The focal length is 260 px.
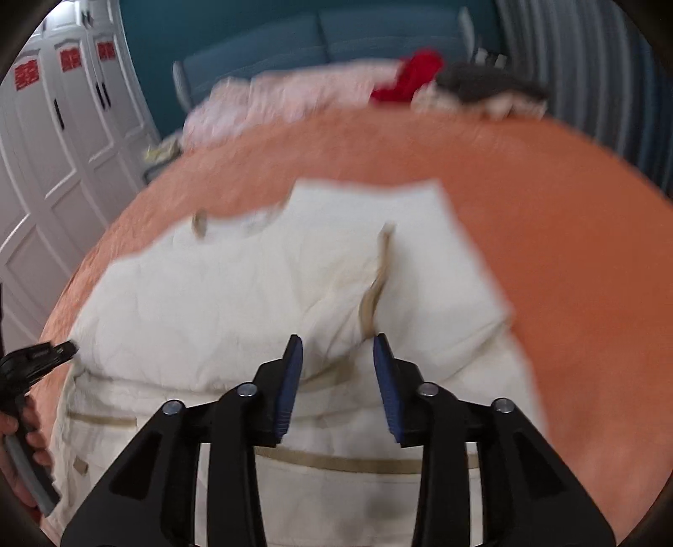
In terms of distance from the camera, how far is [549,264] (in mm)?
204

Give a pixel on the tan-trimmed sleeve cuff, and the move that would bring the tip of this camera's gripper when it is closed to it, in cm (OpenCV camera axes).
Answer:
(374, 290), offset (2.6, -2.5, 4.1)

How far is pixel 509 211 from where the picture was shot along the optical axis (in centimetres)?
27.7

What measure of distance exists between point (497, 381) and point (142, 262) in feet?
1.475

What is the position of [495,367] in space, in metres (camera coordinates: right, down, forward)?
(0.105, 0.061, 0.137)

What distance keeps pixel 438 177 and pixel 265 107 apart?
948 millimetres

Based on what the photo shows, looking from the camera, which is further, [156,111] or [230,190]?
[156,111]

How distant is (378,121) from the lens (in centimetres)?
67.7

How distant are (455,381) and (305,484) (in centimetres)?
10.9

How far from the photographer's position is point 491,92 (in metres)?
0.557

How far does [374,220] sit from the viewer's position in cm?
26.7

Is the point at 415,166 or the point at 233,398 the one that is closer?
the point at 233,398

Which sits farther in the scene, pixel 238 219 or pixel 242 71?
pixel 242 71

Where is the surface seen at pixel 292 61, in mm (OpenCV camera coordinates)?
(-235, -1211, 1092)

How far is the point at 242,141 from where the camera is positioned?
86.8 centimetres

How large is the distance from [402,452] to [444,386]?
0.048m

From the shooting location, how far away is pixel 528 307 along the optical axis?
0.181m

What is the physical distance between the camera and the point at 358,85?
0.913 meters
